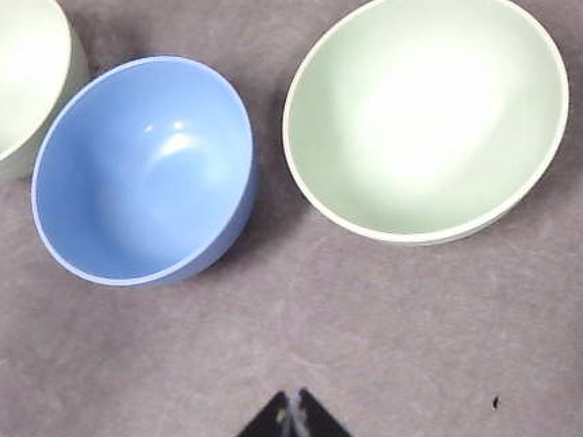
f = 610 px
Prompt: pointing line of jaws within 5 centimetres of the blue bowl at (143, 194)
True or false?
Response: False

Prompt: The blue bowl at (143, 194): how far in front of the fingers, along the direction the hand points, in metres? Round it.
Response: Approximately 0.28 metres

